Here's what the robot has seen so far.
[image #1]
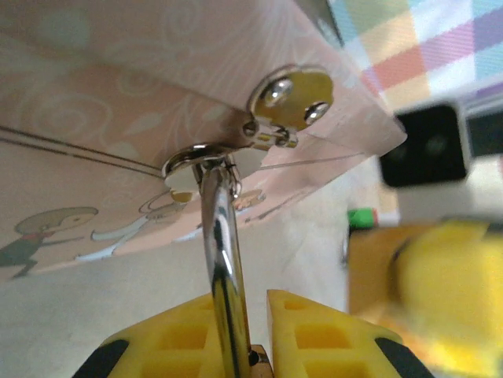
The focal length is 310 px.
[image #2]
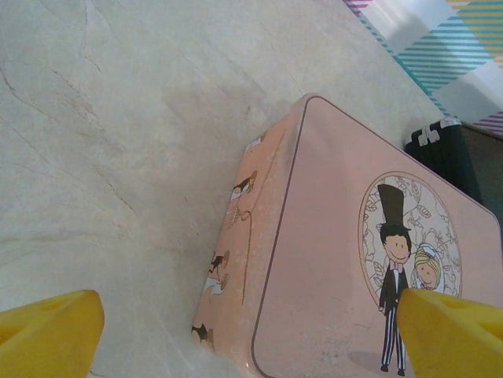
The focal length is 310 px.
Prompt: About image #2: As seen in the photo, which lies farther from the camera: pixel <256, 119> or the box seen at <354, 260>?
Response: pixel <256, 119>

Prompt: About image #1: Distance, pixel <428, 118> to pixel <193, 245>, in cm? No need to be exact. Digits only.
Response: 15

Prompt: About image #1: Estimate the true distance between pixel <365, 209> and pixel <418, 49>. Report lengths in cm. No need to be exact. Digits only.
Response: 35

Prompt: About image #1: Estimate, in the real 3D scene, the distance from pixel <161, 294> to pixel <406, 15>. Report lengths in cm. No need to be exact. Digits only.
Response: 61

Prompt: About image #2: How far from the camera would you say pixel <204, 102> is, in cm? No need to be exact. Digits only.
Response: 27

